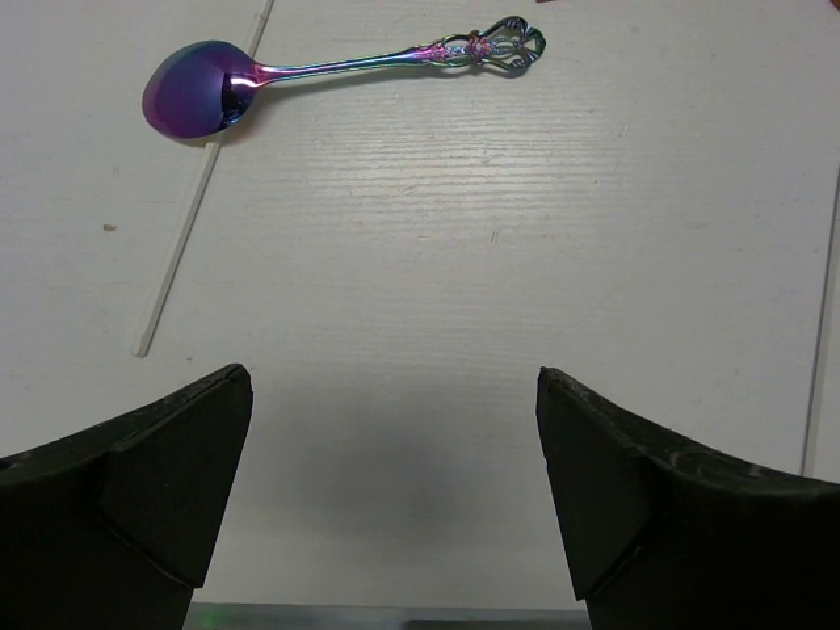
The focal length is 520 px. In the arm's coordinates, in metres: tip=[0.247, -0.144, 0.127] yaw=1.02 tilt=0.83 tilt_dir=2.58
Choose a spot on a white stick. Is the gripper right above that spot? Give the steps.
White stick: pixel (197, 196)
Going straight down, the gripper lands at: (397, 339)
Error right in the image ≈ -0.102 m
Error up in the image ≈ 0.073 m
Image right, in the arm's axes = (cos(yaw), sin(yaw)) = (cos(1.02), sin(1.02)) = (0.523, 0.852)
Image up, in the arm's axes = (-sin(yaw), cos(yaw)) = (-0.852, 0.523)
Move = error right × image right + error up × image up = -0.102 × (0.523, 0.852) + 0.073 × (-0.852, 0.523) = (-0.116, -0.049) m
New position = tip + move = (0.247, -0.144) + (-0.116, -0.049) = (0.131, -0.193) m
Length of the move = √((-0.116)² + (-0.049)²) = 0.126 m
Lined up (within 0.02 m)? 0.126 ≥ 0.02, so no
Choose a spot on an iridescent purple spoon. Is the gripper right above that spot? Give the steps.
Iridescent purple spoon: pixel (210, 91)
Going straight down, the gripper lands at: (397, 339)
Error right in the image ≈ -0.089 m
Error up in the image ≈ 0.119 m
Image right, in the arm's axes = (cos(yaw), sin(yaw)) = (cos(1.02), sin(1.02)) = (0.523, 0.852)
Image up, in the arm's axes = (-sin(yaw), cos(yaw)) = (-0.852, 0.523)
Move = error right × image right + error up × image up = -0.089 × (0.523, 0.852) + 0.119 × (-0.852, 0.523) = (-0.148, -0.014) m
New position = tip + move = (0.247, -0.144) + (-0.148, -0.014) = (0.099, -0.158) m
Length of the move = √((-0.148)² + (-0.014)²) = 0.149 m
Lined up (within 0.02 m)? 0.149 ≥ 0.02, so no
